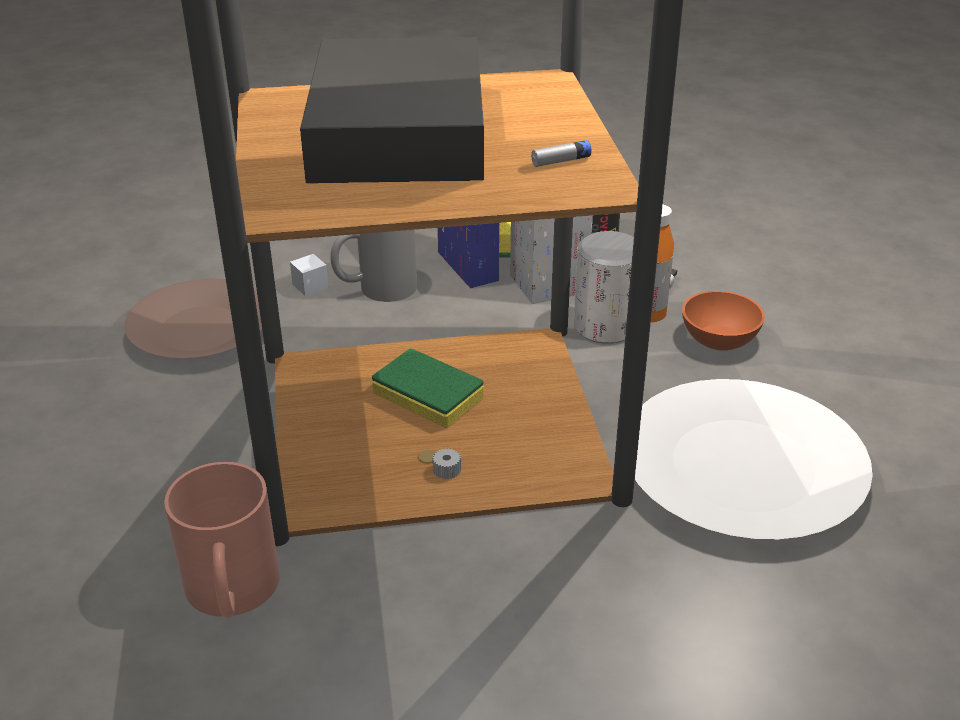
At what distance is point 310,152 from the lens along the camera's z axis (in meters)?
0.908

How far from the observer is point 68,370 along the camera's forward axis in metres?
1.255

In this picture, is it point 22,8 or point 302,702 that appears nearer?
point 302,702

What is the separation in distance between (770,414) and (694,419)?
0.262 ft

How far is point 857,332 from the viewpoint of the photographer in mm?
1309

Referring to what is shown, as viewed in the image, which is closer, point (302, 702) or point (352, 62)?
point (302, 702)

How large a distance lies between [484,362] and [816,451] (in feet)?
1.197

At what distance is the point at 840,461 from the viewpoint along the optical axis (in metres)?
1.107

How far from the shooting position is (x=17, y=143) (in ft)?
5.686

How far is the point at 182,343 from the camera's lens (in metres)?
1.289

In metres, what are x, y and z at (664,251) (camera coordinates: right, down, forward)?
(0.208, -0.122, 1.273)

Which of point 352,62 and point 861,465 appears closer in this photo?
point 352,62

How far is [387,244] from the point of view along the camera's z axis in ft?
4.329

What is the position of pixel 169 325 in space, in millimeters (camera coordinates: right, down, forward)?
(-363, -40, 1319)

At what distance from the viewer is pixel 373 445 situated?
3.731 feet

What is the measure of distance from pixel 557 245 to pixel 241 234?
470 millimetres

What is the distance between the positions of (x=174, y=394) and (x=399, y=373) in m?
0.247

